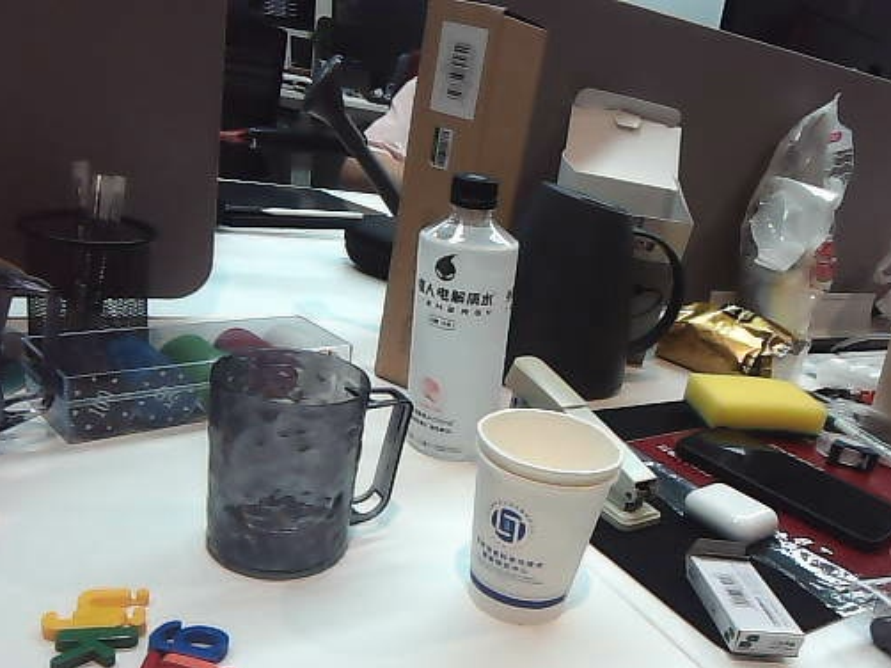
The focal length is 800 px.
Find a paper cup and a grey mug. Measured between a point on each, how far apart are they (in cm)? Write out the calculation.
Paper cup: at (544, 512), depth ~ 38.5 cm
Grey mug: at (286, 462), depth ~ 38.4 cm
Difference in the image plane ~ 12.5 cm
Depth difference = 38.5 - 38.4 = 0.1 cm
Straight-line distance = sqrt(difference in the image plane**2 + depth difference**2) = sqrt(12.5**2 + 0.1**2) = 12.5 cm
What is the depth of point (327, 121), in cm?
65.3
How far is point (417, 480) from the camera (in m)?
0.533
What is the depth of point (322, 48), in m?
3.654
